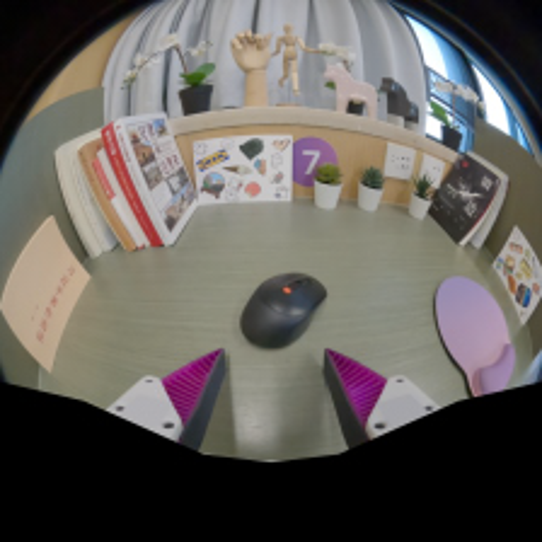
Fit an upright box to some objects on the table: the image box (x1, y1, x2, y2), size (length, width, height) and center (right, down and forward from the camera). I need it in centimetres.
- black computer mouse: [240, 273, 327, 348]; [9.4, 5.8, 4.1]; [1.5, 4.1, 22.1] cm

